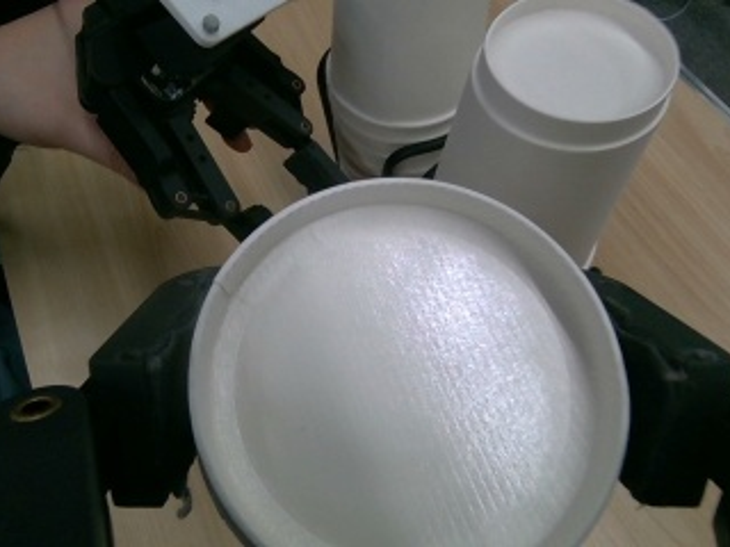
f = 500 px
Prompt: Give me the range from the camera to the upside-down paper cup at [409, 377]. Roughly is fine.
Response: Approx. 0.07 m

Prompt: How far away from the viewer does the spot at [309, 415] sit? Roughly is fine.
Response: Approx. 0.07 m

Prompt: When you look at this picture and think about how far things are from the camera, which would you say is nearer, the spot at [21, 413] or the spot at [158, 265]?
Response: The spot at [21, 413]

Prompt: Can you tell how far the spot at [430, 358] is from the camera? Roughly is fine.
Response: Approx. 0.08 m

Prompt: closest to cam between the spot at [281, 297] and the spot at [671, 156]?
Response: The spot at [281, 297]

